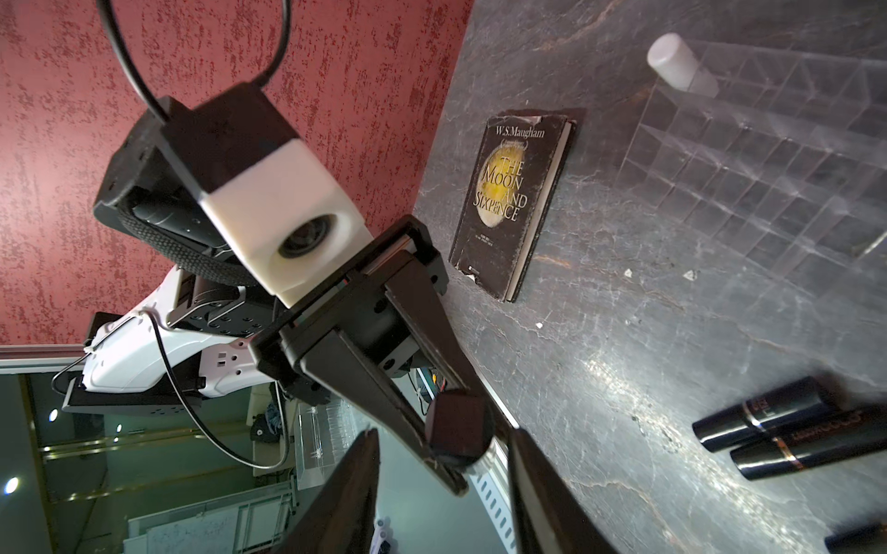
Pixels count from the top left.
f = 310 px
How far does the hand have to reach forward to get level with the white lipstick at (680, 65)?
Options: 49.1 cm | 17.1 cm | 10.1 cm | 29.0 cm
17.1 cm
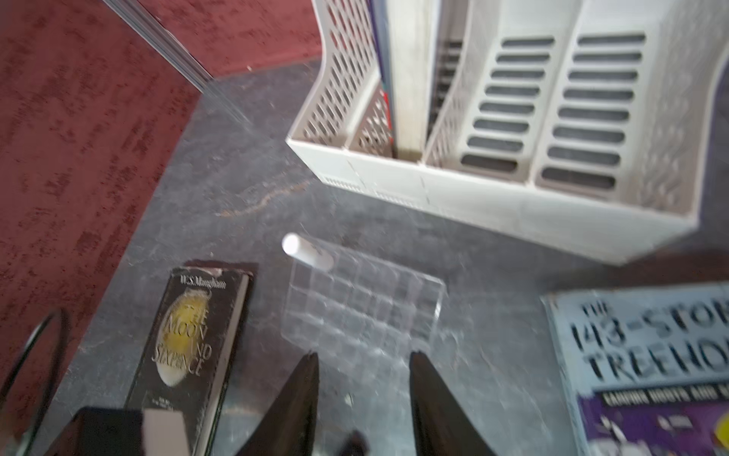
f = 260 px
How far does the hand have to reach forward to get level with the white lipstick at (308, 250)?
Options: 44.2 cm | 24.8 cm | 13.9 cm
13.9 cm
